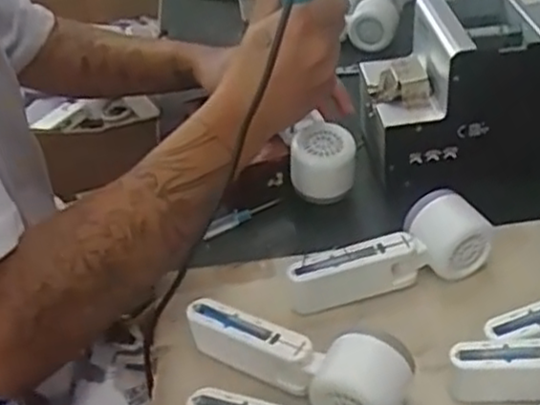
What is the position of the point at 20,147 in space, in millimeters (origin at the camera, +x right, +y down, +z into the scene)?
(-237, -52, 697)

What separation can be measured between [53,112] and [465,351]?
0.83 metres

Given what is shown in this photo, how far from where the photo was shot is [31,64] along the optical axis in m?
0.81

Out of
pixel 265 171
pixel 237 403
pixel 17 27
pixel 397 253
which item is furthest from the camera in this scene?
pixel 17 27

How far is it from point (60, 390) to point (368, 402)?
0.36m

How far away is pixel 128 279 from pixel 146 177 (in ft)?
0.25

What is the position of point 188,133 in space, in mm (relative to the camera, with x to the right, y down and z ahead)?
(-62, -53, 558)

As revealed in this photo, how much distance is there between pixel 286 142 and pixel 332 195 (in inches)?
2.61

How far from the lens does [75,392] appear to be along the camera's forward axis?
2.314ft

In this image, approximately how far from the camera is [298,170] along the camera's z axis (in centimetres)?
63.9

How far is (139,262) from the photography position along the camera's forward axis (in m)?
0.52

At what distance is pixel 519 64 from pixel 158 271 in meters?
0.35

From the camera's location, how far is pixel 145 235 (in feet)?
1.69

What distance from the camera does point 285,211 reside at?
27.16 inches

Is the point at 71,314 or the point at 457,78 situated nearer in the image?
the point at 71,314

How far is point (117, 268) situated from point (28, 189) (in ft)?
0.77

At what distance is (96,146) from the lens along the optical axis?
100.2cm

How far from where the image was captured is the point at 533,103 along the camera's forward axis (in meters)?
0.64

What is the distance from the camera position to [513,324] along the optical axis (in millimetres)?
501

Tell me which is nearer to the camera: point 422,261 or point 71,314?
point 71,314

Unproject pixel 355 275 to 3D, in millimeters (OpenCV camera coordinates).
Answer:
(66, 57, 559)

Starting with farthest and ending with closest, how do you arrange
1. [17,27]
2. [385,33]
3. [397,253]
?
[385,33] → [17,27] → [397,253]

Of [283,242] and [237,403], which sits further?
[283,242]
